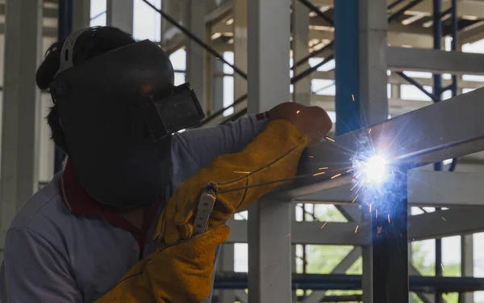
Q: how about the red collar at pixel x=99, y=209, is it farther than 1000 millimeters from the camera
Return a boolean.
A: true
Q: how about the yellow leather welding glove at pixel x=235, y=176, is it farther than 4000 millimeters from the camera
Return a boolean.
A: false
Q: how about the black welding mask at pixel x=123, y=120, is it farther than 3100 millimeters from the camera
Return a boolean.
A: false
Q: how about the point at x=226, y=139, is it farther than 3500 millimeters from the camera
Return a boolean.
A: false
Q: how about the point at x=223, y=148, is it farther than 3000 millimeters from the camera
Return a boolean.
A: false
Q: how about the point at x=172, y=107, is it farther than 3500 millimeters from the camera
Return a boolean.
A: false
